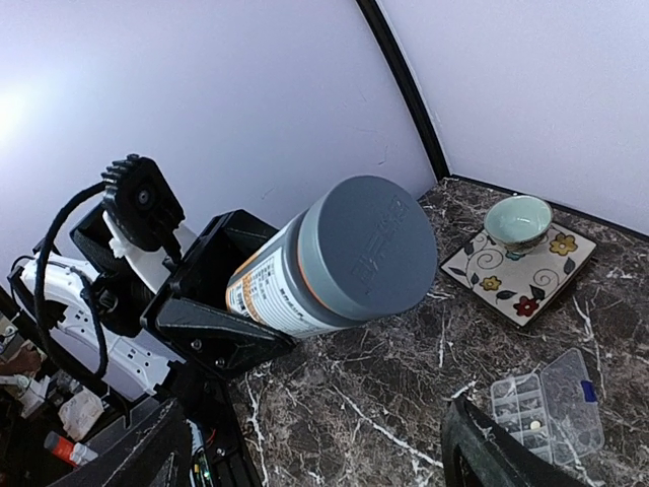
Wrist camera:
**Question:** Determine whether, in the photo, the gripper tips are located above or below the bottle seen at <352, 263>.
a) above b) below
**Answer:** b) below

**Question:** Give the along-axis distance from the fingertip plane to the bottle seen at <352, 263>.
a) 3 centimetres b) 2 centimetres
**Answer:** a) 3 centimetres

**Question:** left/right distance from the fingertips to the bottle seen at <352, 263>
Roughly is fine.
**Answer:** 1 centimetre right

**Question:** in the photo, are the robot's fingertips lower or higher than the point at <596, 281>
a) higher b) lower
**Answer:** b) lower

